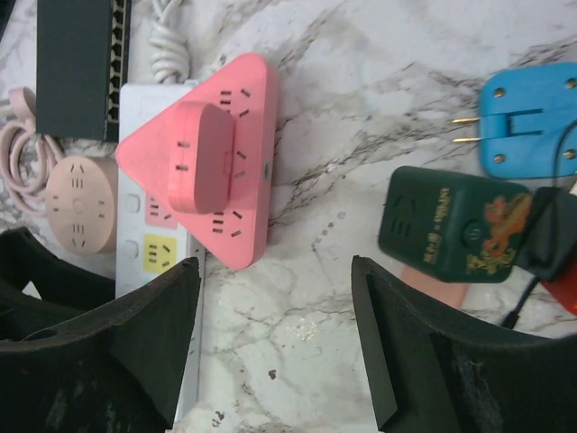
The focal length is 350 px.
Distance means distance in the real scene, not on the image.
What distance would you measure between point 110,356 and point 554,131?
0.796 ft

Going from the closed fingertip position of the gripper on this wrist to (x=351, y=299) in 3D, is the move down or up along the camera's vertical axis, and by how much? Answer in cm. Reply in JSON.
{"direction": "down", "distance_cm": 4.4}

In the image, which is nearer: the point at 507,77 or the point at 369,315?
the point at 369,315

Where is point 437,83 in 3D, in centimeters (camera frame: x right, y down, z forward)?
(9.9, -9.2, 23.8)

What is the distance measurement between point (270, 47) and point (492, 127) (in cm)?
17.6

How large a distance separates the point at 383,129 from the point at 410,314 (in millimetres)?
196

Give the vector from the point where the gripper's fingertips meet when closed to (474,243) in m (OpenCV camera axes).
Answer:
(0.098, -0.007, 0.028)

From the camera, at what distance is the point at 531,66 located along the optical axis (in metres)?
0.22

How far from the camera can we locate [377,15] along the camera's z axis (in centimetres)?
24.9

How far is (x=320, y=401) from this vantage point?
296 millimetres

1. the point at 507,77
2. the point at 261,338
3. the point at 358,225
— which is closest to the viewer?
the point at 507,77

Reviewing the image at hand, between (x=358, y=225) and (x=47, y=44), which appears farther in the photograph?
(x=47, y=44)

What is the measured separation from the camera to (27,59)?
39.9cm

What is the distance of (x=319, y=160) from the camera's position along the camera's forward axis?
27.6 centimetres

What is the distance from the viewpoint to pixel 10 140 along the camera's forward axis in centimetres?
41.8

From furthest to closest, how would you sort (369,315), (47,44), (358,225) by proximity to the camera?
(47,44), (358,225), (369,315)

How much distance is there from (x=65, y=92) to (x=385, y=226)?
13.15 inches

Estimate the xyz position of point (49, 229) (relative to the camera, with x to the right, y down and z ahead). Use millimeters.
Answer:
(-286, 12, 412)

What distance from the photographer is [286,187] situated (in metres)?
0.29

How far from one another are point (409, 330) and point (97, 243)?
1.111 ft

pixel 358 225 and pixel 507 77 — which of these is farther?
pixel 358 225

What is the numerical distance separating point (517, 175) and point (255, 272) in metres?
0.21

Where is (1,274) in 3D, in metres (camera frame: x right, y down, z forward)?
(-0.237, 0.045, 0.285)

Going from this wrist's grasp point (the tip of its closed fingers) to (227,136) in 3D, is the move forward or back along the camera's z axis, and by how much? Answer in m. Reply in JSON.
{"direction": "forward", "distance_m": 0.075}

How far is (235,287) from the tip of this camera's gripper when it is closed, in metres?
0.18

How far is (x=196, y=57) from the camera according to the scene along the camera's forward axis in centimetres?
31.0

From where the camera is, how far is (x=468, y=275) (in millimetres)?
182
